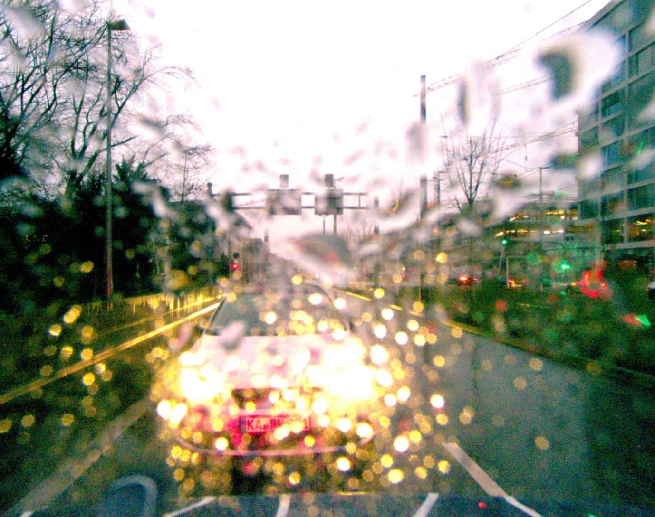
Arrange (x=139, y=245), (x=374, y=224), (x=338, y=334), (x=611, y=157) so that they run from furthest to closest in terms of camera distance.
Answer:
(x=611, y=157)
(x=374, y=224)
(x=139, y=245)
(x=338, y=334)

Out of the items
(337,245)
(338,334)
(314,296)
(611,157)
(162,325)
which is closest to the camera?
(314,296)

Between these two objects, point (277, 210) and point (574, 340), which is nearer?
point (574, 340)

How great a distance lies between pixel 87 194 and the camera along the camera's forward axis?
2024 centimetres

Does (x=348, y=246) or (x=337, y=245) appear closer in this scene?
(x=348, y=246)

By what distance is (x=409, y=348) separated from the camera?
30.5 ft

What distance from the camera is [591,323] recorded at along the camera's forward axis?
13.0 meters

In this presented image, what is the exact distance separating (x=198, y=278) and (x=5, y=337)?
27.0 metres

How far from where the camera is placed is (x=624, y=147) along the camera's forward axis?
183 feet

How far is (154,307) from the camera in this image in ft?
46.3

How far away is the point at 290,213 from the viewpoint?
29084 millimetres

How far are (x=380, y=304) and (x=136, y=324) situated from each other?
12095mm

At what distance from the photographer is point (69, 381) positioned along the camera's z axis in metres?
6.72

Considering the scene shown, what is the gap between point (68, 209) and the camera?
18.6 m

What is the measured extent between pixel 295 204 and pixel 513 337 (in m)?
21.1

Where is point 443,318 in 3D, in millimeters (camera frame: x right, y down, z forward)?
(3511, 1896, 13812)

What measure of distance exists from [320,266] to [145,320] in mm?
66850

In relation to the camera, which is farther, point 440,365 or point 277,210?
point 277,210

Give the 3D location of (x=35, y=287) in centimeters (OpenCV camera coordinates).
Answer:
(-962, 95, 1332)

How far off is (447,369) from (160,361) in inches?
214

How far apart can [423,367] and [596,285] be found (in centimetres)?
2657

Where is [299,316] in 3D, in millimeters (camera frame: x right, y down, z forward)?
(-375, 717, 5296)

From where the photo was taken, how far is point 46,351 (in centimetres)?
761
